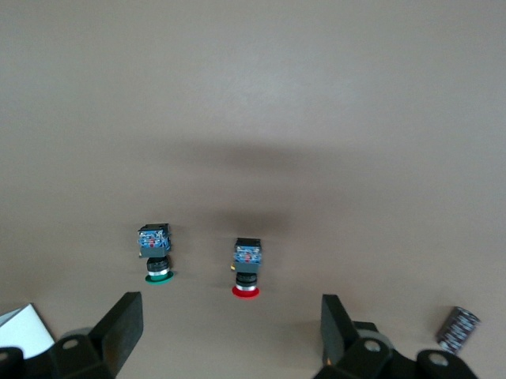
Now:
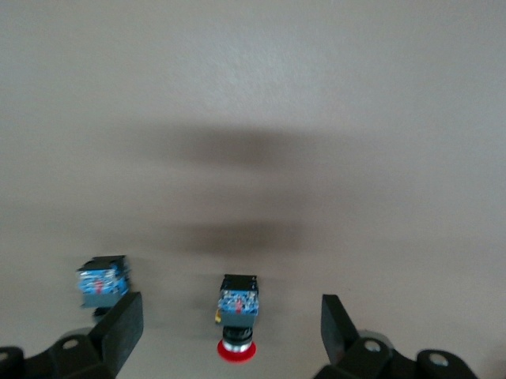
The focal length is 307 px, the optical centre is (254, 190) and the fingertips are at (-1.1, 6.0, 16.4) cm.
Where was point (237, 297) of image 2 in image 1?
[246, 251]
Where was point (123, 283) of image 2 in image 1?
[167, 242]
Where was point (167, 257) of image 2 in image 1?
[197, 225]
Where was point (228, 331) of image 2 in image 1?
[240, 275]
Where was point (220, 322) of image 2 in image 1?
[234, 270]
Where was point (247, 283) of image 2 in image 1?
[253, 242]
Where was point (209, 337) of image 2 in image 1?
[226, 280]
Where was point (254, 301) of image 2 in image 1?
[258, 254]
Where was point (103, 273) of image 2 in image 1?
[154, 233]
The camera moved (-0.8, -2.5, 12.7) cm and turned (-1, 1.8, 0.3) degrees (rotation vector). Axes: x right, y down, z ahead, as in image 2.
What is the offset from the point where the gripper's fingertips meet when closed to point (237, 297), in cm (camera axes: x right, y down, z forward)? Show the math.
Same point in image 1: (246, 251)
Lens distortion: small
Without the rotation = (246, 251) rotated by (1, -1.8, -0.3) degrees = (237, 246)
Disparity in y = 246 - 297 = -51 px
Pixels from centre = 246 - 190 = 56 px
Depth = (focal length * move down - pixels from centre * move ahead) / disparity = (307 * (-2.5) - 56 * 12.7) / (-51) = (-767.5 - 711.2) / (-51) = -1478.7 / (-51) = 29.0 cm
Right of the camera = (x - centre x) * depth / focal length = (237 - 254) * 29.0 / 307 = -1.6 cm
Down from the camera = (y - centre y) * depth / focal length = (297 - 190) * 29.0 / 307 = 10.1 cm
Offset = (right, down, depth) - fingertips = (-1.6, 10.1, 29.0) - (-1.1, 6.0, 16.4) = (-0.5, 4.1, 12.6) cm
If I closed now, would that point be between the fingertips? no
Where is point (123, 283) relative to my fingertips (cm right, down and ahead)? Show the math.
Same point in image 1: (167, 242)
Lens distortion: small
Without the rotation = (167, 242) rotated by (1, -1.8, -0.3) degrees = (157, 237)
Disparity in y = 237 - 283 = -46 px
Pixels from centre = 237 - 190 = 47 px
Depth = (focal length * move down - pixels from centre * move ahead) / disparity = (307 * (-2.5) - 47 * 12.7) / (-46) = (-767.5 - 596.9) / (-46) = -1364.4 / (-46) = 29.7 cm
Right of the camera ≈ -12.8 cm
Down from the camera ≈ 9.0 cm
Offset = (right, down, depth) - fingertips = (-12.8, 9.0, 29.7) - (-1.1, 6.0, 16.4) = (-11.7, 3.0, 13.3) cm
If I closed now, would that point be between the fingertips? no
